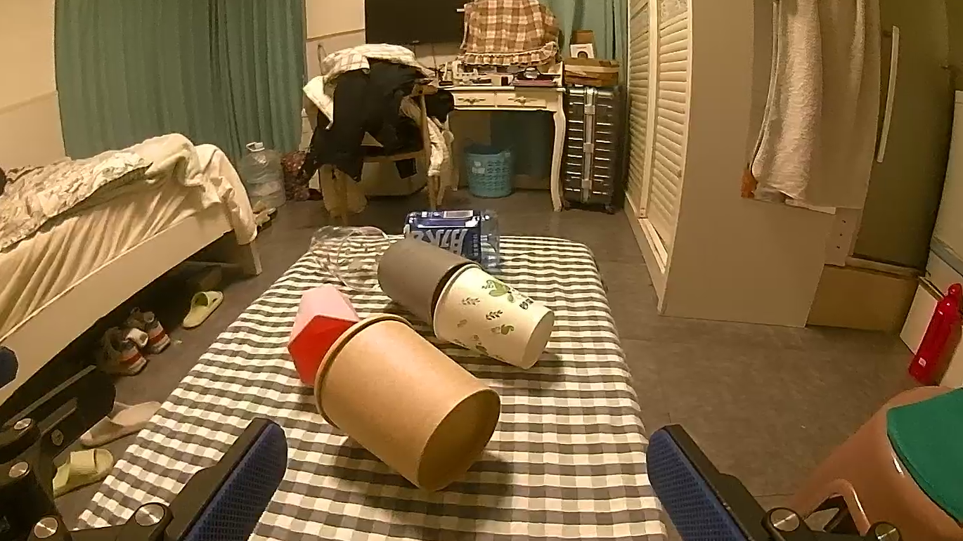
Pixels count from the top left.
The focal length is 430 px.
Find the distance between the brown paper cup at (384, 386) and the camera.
23.2 cm
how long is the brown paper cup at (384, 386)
11.4 cm
